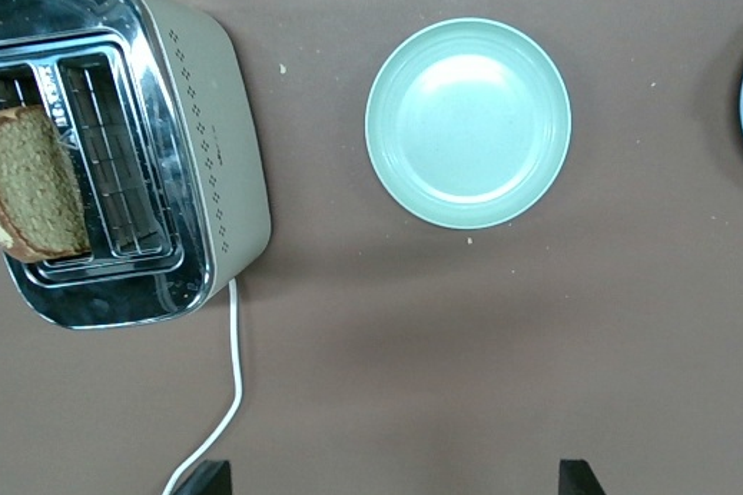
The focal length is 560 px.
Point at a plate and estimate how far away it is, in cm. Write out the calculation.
Position in the image: (467, 119)
Opposite edges: (468, 19), (468, 228)
Size in the image = 228 - 19 = 209 px
Actual size: about 19.8 cm
Distance from the camera = focal length * actual size / size in the image = 560 * 19.8 / 209 = 53.1 cm
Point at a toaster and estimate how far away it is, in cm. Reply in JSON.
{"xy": [133, 73], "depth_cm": 36.9}
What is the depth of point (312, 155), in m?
0.56
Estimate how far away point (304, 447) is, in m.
0.65
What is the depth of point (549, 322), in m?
0.61
